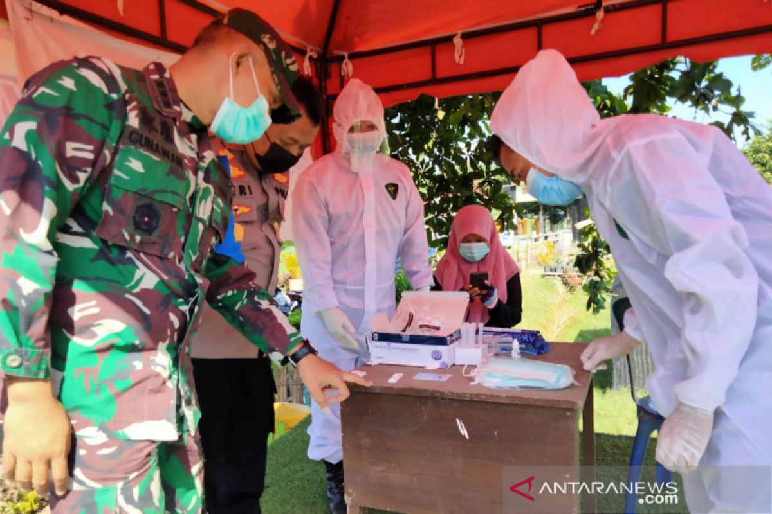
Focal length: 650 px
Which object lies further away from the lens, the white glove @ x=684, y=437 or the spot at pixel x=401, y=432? the spot at pixel x=401, y=432
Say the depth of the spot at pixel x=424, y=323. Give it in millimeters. 1651 mm
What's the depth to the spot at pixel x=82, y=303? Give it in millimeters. 925 mm
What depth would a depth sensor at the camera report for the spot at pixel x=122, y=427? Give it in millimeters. 942 mm
